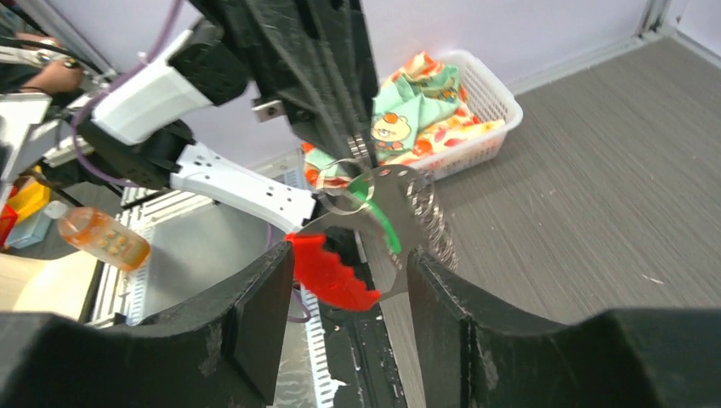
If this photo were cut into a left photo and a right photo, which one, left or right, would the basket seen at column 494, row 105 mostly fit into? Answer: right
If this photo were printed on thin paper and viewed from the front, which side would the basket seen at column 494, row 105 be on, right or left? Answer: right
